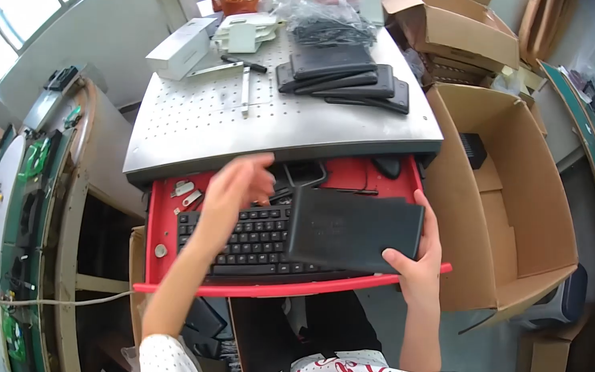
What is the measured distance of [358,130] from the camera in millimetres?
420

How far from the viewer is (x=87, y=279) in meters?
0.53

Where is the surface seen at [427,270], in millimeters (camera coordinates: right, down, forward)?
(154, 96, 246)

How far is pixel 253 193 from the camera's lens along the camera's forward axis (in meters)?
0.32

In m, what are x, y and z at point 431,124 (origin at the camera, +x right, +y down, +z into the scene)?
(0.265, -0.125, 0.424)

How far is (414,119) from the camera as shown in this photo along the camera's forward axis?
0.43 meters

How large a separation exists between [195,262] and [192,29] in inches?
21.92

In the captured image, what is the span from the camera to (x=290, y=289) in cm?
36.5

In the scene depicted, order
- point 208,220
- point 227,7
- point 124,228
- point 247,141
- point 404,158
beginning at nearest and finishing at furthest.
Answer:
1. point 208,220
2. point 247,141
3. point 404,158
4. point 227,7
5. point 124,228

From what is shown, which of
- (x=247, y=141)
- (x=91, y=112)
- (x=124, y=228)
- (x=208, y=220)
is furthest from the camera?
(x=124, y=228)

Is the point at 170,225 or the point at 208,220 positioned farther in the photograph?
the point at 170,225

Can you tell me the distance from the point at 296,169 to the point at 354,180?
0.379ft

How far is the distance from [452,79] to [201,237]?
1329 mm

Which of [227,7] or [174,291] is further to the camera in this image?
[227,7]

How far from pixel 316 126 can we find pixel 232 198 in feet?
0.76

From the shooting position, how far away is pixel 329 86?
17.12 inches

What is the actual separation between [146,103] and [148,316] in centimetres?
47.6

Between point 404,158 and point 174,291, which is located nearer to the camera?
point 174,291

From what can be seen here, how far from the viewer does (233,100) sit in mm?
463

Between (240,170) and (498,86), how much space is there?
1319 millimetres

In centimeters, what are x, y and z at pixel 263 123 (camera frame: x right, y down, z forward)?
(-6.0, -11.4, 43.3)

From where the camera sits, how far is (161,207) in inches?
18.53

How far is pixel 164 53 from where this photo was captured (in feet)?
1.47
